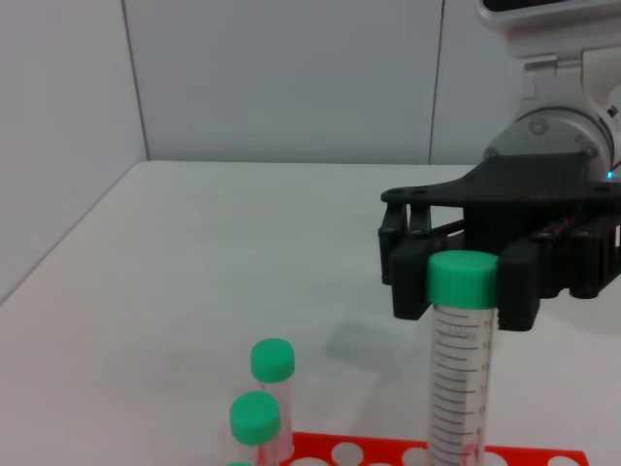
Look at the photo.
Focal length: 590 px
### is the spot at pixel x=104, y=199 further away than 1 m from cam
No.

